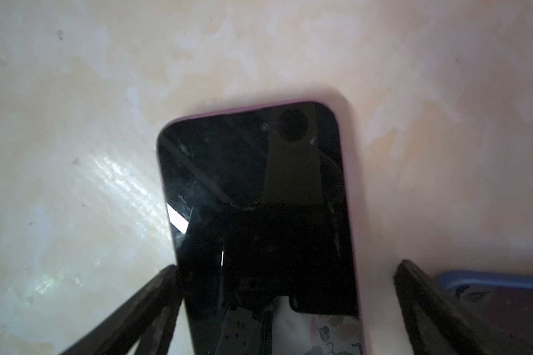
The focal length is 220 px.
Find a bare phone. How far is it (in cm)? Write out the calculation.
Pixel: (252, 166)
Endpoints: (174, 245), (349, 226)
Size in the image = √((349 − 174)² + (245 − 226)²) = 176 px
Actual size ≈ 7.2 cm
Depth = focal length × actual size ÷ size in the image = 220 × 7.2 ÷ 176 = 9.0 cm
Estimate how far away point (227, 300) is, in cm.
9.2
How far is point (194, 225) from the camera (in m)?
0.090
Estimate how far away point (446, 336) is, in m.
0.067
